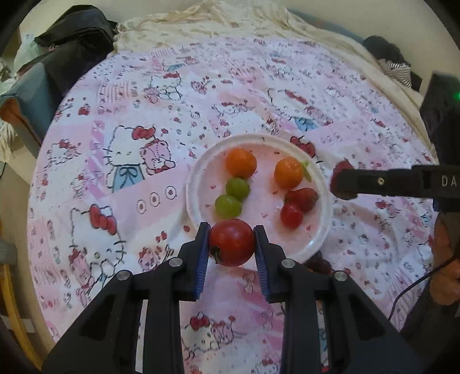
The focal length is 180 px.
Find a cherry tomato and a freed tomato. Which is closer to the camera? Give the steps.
Cherry tomato: pixel (291, 213), depth ≈ 20.9 cm
Freed tomato: pixel (230, 240), depth ≈ 9.8 cm
Compare the depths: 9.8 < 20.9
Answer: freed tomato
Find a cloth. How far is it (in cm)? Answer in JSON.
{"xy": [170, 103], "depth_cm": 30.4}
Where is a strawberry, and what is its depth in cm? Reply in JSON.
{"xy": [305, 198], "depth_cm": 21.6}
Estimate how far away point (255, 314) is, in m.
0.161
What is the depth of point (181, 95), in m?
0.323
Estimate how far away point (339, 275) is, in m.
0.063
